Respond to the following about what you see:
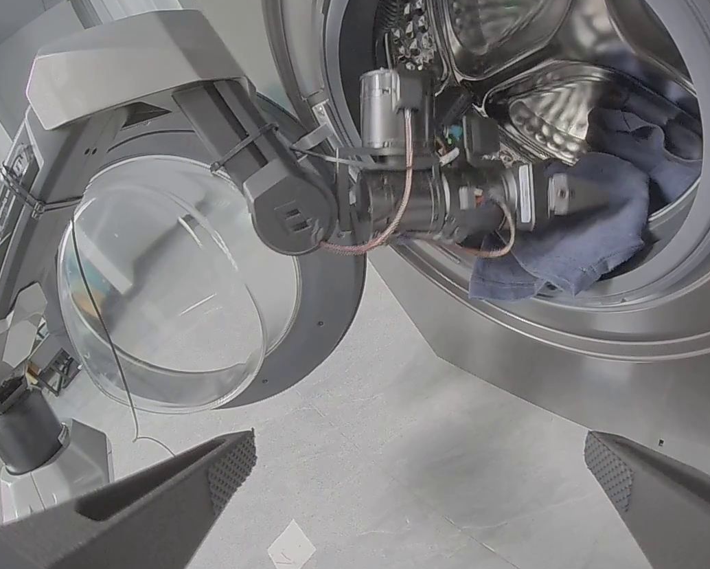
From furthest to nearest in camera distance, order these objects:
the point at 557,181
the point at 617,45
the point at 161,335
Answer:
the point at 161,335 → the point at 617,45 → the point at 557,181

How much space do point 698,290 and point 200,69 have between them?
0.351 metres

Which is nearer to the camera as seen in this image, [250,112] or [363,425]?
[250,112]

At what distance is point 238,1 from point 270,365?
433 mm

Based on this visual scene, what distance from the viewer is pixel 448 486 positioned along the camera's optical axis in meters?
0.516

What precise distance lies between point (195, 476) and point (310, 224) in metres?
0.186

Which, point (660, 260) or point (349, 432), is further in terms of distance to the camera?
point (349, 432)

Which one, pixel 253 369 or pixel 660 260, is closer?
pixel 660 260

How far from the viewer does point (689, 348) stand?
198mm

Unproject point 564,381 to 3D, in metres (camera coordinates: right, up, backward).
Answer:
(0.250, -0.123, -0.381)

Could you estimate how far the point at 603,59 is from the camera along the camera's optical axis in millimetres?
319

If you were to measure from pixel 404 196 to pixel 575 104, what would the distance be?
36.9cm

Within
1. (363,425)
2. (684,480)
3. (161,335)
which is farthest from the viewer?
(363,425)

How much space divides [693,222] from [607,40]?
31.8 centimetres

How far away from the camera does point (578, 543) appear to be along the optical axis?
1.147 ft

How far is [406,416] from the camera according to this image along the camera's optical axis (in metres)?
0.656

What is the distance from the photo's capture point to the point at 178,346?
473mm

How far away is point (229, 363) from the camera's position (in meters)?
0.499

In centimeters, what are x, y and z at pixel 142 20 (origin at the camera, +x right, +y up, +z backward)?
(-14.4, 16.4, -18.0)

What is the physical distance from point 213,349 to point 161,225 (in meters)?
0.189

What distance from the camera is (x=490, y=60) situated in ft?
1.468

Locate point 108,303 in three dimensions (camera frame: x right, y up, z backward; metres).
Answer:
(-0.312, -0.028, -0.412)

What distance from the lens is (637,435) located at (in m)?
0.344
